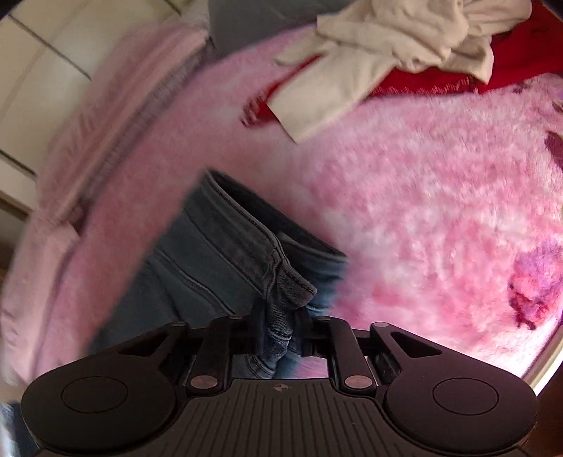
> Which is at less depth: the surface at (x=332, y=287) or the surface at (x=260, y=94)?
The surface at (x=332, y=287).
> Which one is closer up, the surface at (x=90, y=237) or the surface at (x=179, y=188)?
The surface at (x=179, y=188).
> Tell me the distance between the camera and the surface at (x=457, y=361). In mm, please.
Around 58 mm.
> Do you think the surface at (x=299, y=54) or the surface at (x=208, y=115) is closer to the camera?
The surface at (x=299, y=54).
